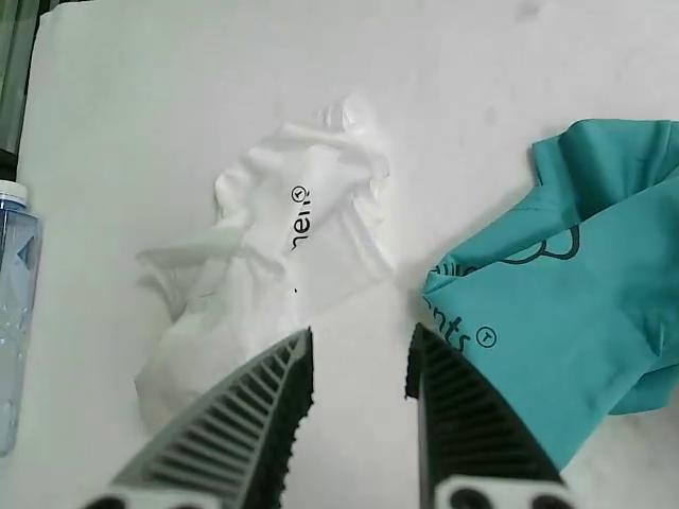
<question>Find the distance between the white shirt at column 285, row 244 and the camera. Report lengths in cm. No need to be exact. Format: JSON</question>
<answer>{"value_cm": 36}</answer>
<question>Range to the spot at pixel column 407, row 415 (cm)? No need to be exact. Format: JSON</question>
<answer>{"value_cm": 31}</answer>
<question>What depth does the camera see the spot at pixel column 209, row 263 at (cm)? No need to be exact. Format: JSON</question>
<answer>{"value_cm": 34}</answer>
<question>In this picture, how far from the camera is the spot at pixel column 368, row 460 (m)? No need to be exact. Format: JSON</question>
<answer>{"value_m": 0.31}</answer>
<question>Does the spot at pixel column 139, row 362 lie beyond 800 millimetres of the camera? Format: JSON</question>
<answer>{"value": false}</answer>
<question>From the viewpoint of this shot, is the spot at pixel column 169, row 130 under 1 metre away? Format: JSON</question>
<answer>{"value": true}</answer>
